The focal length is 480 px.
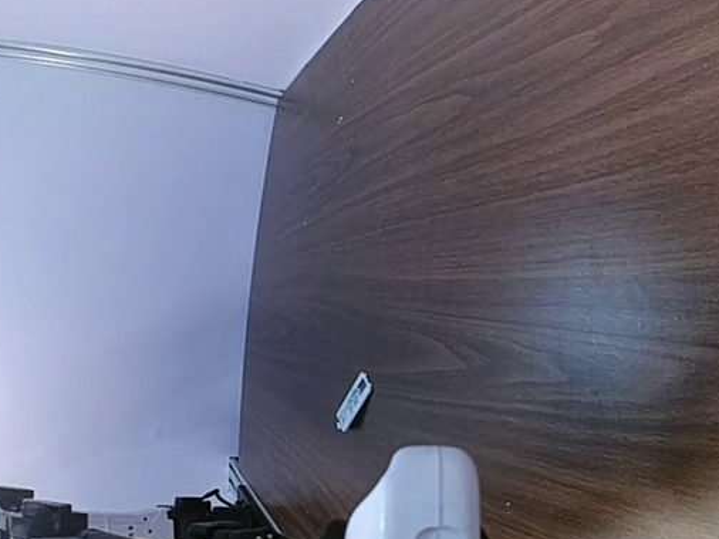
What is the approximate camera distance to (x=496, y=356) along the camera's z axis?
26.9 centimetres

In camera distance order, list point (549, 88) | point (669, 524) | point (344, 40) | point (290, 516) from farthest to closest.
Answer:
point (344, 40) > point (290, 516) > point (549, 88) > point (669, 524)

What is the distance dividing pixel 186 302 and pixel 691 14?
0.856m

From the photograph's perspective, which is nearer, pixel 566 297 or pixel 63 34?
pixel 566 297

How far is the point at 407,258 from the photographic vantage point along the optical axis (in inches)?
14.85

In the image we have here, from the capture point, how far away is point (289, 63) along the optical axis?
2.709ft

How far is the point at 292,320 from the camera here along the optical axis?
0.612m

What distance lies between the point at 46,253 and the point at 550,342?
0.846m

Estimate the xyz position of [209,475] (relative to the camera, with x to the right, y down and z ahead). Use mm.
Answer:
(-296, 395, 847)

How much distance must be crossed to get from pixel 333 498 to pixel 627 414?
0.338 meters

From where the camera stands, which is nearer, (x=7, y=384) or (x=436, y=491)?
(x=436, y=491)

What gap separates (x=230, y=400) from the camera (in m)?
0.877

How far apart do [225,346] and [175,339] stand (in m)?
0.096

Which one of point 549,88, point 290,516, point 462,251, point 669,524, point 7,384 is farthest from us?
point 7,384

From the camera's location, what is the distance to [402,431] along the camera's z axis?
346mm

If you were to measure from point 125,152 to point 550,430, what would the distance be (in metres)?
0.861

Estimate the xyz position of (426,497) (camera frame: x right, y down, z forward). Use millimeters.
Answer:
(10, 33, 65)

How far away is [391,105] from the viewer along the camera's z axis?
1.441 ft

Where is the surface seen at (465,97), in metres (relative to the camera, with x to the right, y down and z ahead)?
(0.076, -0.126, 0.331)

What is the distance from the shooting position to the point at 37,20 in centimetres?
65.9

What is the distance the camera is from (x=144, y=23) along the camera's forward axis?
2.310ft

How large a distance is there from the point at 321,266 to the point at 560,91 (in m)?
0.347

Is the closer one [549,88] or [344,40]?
[549,88]
